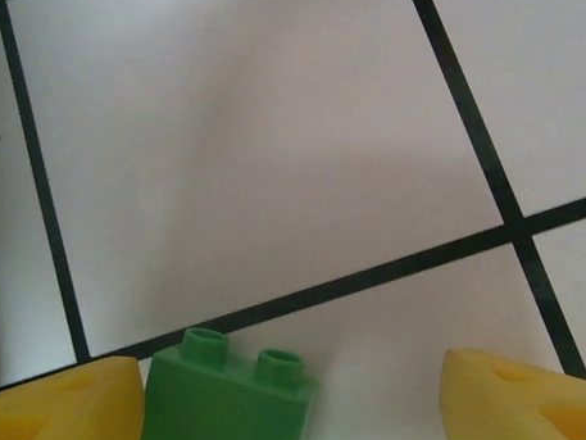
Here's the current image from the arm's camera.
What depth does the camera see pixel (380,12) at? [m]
0.110
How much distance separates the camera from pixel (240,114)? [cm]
11.5
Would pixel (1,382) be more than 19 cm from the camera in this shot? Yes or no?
no
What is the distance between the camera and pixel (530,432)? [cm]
6.4
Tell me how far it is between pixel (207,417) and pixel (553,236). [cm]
7.5
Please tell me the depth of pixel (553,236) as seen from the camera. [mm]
101
